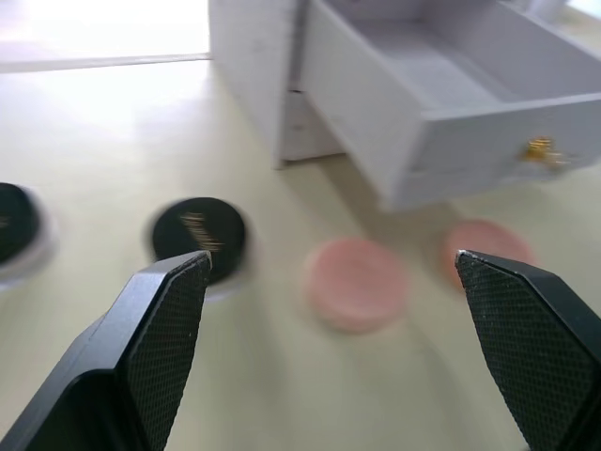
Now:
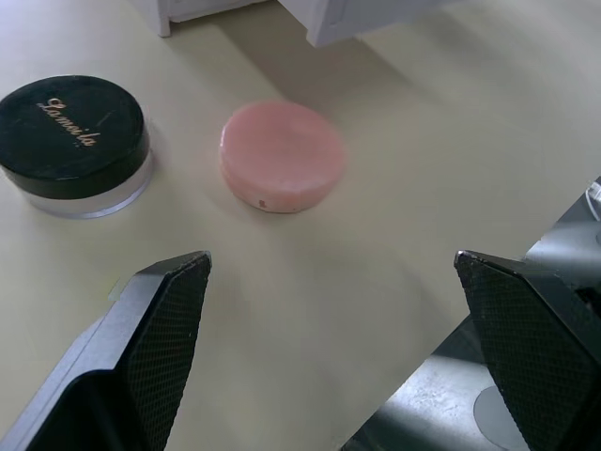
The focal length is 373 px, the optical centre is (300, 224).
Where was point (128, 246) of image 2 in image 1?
[219, 335]
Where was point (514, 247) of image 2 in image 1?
hidden
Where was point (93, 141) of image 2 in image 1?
[218, 248]
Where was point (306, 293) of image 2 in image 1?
[355, 410]
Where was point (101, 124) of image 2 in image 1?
[224, 238]
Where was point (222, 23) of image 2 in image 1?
[323, 164]
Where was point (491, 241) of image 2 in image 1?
hidden
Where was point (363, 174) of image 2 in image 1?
[423, 310]
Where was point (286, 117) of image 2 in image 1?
[363, 252]
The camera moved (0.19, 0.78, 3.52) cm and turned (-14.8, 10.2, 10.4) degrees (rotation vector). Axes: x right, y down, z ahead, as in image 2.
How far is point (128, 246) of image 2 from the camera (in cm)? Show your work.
Match in image 1: (219, 335)
Lens distortion: small
With the camera's turn undone = (219, 335) rotated by (14.8, -10.2, -10.4) degrees = (165, 258)
Disparity in x = 165 - 128 = 37 px
Pixels from centre = 165 - 300 = -135 px
Depth = (focal length * move right - pixels from centre * move ahead) / disparity = (373 * 0.19 - (-135) * 3.52) / 37 = (70.87 - (-475.2)) / 37 = 546.07 / 37 = 14.8 cm
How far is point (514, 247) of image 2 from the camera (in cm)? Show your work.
Match in image 1: hidden, so can't triangulate
Estimated depth ~ 17.3 cm
